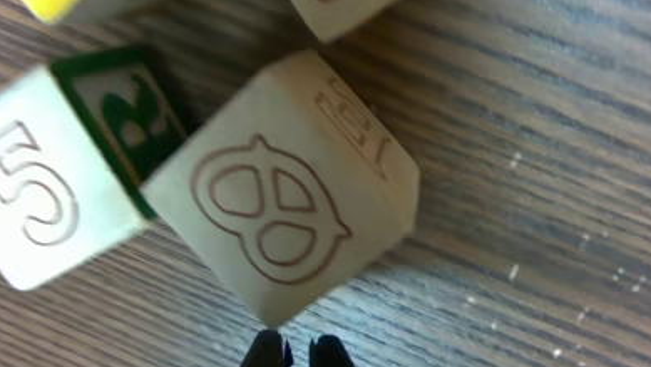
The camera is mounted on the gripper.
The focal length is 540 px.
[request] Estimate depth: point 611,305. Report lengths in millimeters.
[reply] Its depth is about 105mm.
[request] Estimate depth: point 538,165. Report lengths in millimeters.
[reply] Roughly 99mm from the viewpoint.
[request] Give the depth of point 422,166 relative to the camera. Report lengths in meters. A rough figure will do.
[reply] Its depth is about 0.10m.
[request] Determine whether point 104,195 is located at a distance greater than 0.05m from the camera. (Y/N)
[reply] Y.
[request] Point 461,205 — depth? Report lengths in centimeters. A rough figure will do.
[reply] It's 10cm away.
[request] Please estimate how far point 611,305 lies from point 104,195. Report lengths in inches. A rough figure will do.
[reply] My estimate is 4in.
